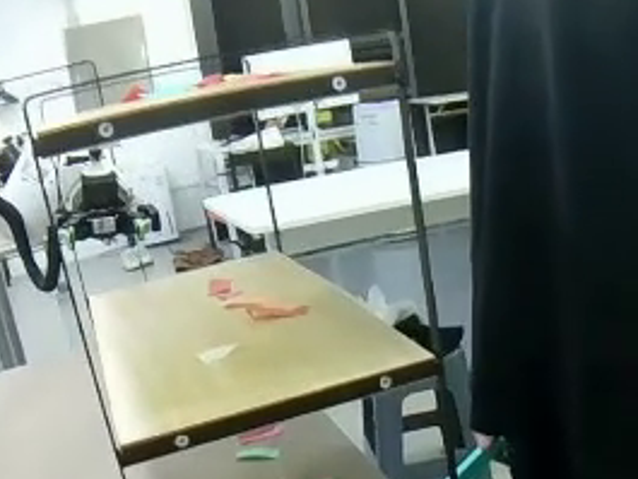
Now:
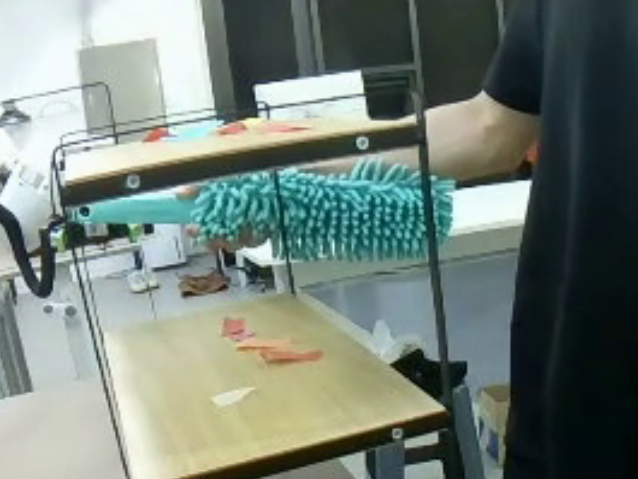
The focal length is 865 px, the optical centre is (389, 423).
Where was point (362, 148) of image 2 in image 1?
[338, 88]
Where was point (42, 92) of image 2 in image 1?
[28, 73]
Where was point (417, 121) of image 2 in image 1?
[396, 67]
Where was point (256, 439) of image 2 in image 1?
[243, 393]
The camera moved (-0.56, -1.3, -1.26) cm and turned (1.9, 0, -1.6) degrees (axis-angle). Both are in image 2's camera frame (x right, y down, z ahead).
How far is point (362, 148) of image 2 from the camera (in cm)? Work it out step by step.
Same point in image 1: (338, 88)
Lens distortion: too large to triangulate
Depth ≈ 46.9 cm
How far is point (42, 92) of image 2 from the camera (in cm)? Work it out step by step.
Same point in image 1: (28, 73)
Lens distortion: too large to triangulate
Depth ≈ 570.2 cm
